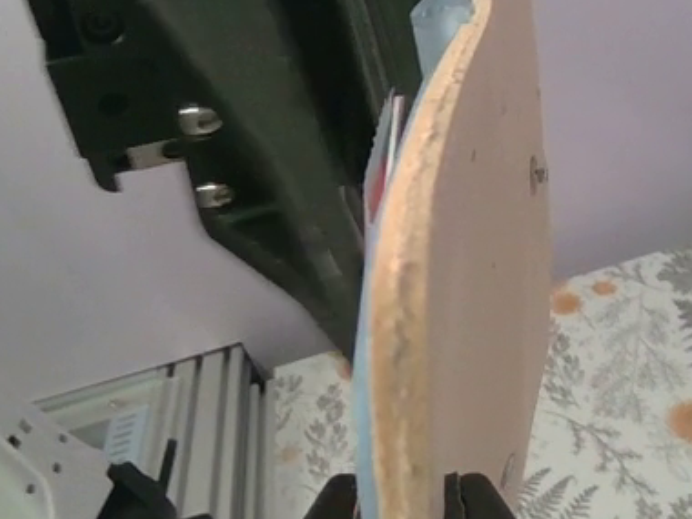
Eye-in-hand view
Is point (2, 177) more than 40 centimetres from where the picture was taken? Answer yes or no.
Yes
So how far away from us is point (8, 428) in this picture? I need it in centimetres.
It's 43.1 centimetres away.
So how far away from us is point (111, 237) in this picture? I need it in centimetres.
72.9 centimetres.
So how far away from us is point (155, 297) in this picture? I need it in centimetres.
Its depth is about 76.8 centimetres.
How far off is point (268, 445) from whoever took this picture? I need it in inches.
Roughly 27.2 inches.
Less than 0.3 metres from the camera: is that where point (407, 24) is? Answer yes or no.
Yes
